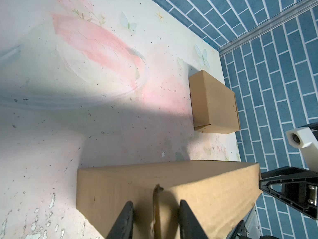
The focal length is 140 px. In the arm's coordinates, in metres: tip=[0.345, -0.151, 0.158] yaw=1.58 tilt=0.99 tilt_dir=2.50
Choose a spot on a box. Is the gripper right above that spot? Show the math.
Box: at (198, 190)
Going straight down, the gripper lands at: (153, 207)
Gap right in the picture ≈ 0.039 m
Gap up in the picture ≈ 0.007 m
Picture right, in the arm's axes = (cos(yaw), sin(yaw)) = (cos(1.58), sin(1.58)) = (-0.009, 1.000)
Picture up, in the arm's axes = (-sin(yaw), cos(yaw)) = (-1.000, -0.009)
Move = gap right × picture right + gap up × picture up = 0.039 × (-0.009, 1.000) + 0.007 × (-1.000, -0.009) = (-0.007, 0.039) m
Goal = tip + move = (0.345, -0.151) + (-0.007, 0.039) = (0.338, -0.112) m
Distance to move = √((-0.007)² + 0.039²) = 0.040 m
Lined up (within 0.02 m)? 0.040 ≥ 0.02, so no
